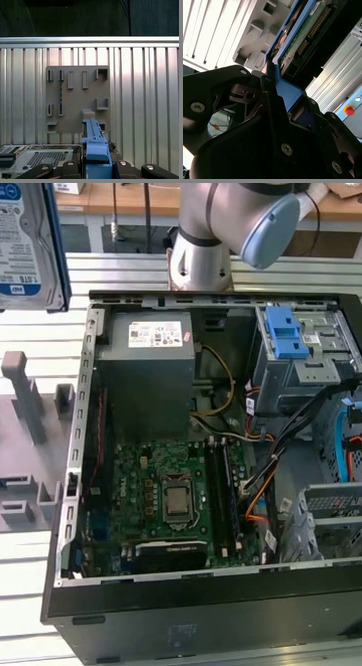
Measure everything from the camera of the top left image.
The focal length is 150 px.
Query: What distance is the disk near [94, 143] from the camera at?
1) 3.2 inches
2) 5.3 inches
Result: 2
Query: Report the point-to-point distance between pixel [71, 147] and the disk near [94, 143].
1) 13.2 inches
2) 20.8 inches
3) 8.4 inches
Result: 1
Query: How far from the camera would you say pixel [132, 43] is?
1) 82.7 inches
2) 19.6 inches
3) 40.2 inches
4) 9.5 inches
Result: 2
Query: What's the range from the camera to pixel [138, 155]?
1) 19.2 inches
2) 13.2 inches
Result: 1
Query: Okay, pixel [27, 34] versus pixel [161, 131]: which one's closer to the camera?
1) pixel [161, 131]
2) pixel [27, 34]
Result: 1
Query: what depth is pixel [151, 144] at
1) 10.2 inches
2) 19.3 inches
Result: 2
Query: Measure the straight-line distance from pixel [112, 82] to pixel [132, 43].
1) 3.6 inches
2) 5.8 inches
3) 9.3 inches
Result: 2
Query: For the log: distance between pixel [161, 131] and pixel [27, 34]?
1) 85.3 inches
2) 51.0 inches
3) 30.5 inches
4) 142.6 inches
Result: 2
